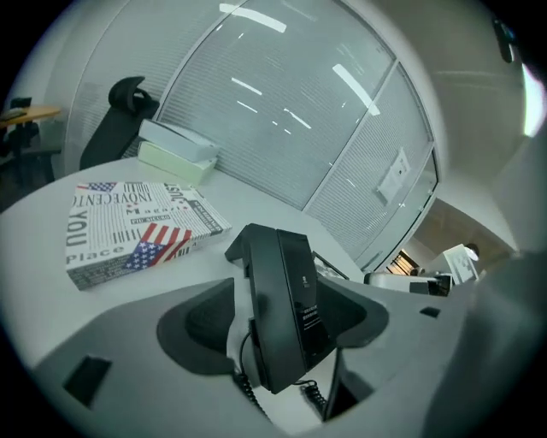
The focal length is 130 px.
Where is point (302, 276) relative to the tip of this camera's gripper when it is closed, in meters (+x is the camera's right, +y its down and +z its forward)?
(0.031, 0.030, 0.060)

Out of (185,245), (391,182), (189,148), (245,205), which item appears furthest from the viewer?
(391,182)

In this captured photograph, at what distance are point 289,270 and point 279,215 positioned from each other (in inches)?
16.57

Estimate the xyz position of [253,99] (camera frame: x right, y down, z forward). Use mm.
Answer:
(-112, -613, 528)

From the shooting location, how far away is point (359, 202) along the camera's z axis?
98.2 cm

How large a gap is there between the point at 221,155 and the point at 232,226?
523 mm

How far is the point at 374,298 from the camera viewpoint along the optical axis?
0.042 metres

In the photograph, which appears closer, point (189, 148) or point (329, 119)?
point (189, 148)

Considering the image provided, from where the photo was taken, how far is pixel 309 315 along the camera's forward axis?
14.0cm

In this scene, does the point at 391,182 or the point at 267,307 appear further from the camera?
the point at 391,182

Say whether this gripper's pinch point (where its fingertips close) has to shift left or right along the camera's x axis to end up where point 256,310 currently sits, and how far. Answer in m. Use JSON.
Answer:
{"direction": "left", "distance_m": 0.026}

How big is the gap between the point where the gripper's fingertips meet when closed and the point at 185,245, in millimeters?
151

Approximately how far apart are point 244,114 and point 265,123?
0.119m

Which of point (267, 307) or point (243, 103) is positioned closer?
point (267, 307)

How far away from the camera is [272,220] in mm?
483

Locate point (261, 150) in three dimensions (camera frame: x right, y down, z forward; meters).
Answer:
(-0.077, -0.375, 0.667)

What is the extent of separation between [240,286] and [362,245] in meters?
1.525

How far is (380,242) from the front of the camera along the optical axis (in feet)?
4.500

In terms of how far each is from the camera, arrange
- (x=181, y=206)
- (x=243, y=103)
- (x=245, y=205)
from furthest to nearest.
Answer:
(x=243, y=103), (x=245, y=205), (x=181, y=206)

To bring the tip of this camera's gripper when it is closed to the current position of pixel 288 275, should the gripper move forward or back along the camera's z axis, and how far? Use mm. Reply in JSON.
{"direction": "forward", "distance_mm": 43}

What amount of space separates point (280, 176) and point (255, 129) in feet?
0.992

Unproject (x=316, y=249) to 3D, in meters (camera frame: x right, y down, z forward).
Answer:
(0.155, 0.118, 0.461)

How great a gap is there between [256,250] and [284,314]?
0.078 m

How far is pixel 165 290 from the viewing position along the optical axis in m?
0.117

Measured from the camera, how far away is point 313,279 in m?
0.181

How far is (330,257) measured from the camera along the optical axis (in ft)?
1.527

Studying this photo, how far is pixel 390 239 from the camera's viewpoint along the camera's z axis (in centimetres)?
143.3
